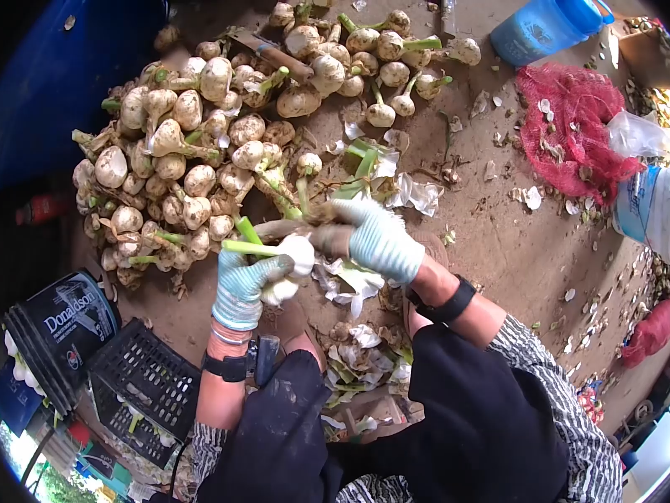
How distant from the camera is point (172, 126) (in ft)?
0.834

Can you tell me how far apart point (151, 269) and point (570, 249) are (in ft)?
3.318

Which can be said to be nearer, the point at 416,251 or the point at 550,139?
the point at 416,251

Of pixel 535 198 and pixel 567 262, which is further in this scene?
pixel 567 262

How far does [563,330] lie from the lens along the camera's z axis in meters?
0.524

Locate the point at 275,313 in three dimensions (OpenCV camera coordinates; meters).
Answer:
(-0.112, 0.116, 0.466)

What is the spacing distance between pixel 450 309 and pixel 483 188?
0.298 metres

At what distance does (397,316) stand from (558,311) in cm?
49.5

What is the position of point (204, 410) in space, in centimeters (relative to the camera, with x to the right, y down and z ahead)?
(-16.7, 19.6, 24.6)

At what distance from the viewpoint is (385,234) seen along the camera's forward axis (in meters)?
0.250

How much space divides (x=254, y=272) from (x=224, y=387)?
150 millimetres

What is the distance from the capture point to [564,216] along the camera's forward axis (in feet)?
1.388

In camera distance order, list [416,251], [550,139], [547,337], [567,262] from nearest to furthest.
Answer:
[416,251]
[550,139]
[567,262]
[547,337]

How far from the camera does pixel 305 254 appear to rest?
27.9 cm

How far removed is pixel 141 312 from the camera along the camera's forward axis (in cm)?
52.8

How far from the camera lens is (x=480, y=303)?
0.252 meters

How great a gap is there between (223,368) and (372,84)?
0.477m

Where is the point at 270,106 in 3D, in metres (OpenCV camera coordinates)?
(-0.105, -0.232, 0.356)

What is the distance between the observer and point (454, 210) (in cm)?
43.8

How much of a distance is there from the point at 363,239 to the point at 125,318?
70.4 cm

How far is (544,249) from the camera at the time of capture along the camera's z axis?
1.485 ft

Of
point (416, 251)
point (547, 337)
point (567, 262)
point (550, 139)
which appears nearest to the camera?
point (416, 251)

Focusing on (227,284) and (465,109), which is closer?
(227,284)
